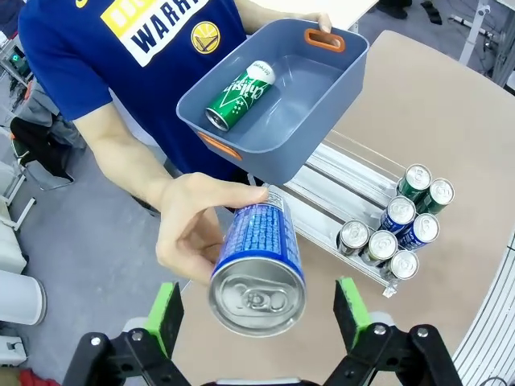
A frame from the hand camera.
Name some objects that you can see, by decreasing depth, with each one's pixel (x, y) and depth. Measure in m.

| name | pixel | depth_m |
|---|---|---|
| black office chair | [42, 159] | 1.652 |
| silver metal tray | [344, 180] | 0.650 |
| silver soda can | [354, 235] | 0.489 |
| green soda can | [417, 179] | 0.476 |
| silver soda can | [382, 245] | 0.469 |
| green soda can | [441, 192] | 0.457 |
| green soda can | [237, 98] | 0.450 |
| silver soda can | [404, 264] | 0.447 |

